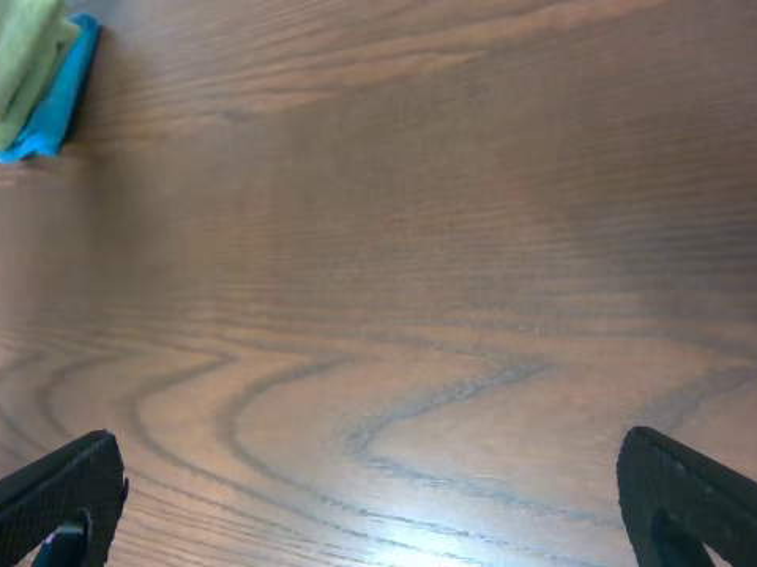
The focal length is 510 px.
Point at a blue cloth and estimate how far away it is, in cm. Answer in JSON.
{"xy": [43, 134], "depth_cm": 49.5}
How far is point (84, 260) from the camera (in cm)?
44.3
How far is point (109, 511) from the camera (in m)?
0.092
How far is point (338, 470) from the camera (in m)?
0.277
